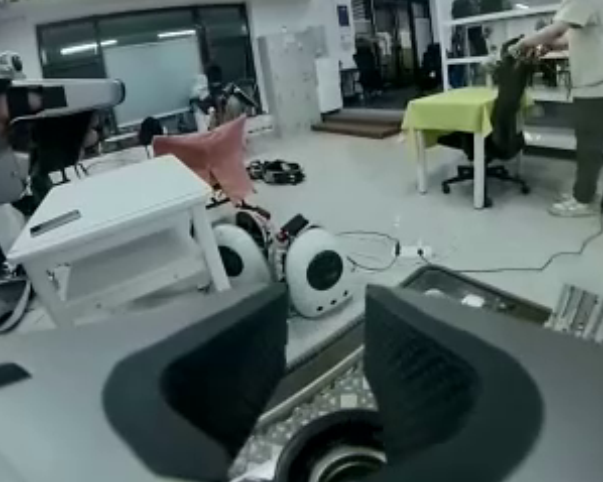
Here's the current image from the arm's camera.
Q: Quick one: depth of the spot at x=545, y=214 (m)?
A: 1.66
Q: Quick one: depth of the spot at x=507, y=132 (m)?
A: 1.66
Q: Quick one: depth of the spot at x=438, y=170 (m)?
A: 2.61
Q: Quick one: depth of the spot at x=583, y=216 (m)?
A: 1.51
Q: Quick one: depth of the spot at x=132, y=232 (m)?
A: 0.82
